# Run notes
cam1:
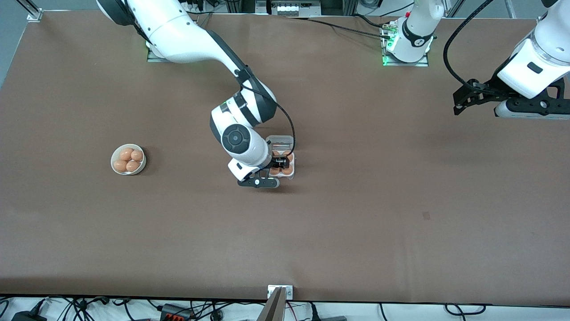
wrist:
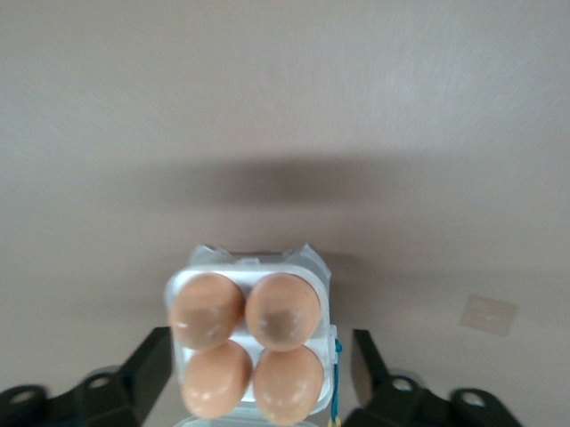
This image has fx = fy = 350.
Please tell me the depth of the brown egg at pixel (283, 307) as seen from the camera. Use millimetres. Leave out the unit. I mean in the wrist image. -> 184
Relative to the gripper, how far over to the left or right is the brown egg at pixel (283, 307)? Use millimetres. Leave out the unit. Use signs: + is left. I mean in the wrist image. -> -9
